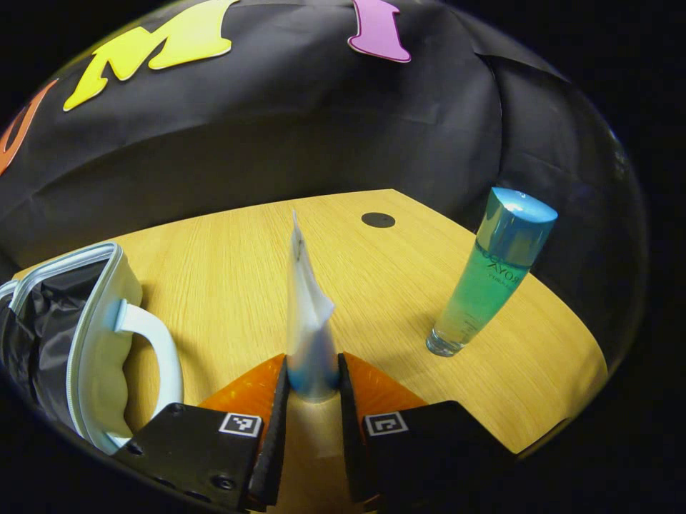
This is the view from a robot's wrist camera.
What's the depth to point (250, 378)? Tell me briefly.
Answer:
The range from the camera to point (250, 378) is 9.4 centimeters.
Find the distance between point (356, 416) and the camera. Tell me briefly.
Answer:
Measured from the camera, point (356, 416) is 6.8 centimeters away.
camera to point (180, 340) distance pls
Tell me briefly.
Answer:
Seen from the camera, point (180, 340) lies at a depth of 13.9 centimeters.
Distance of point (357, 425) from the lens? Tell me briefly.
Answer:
Point (357, 425) appears at a camera distance of 6.2 centimeters.
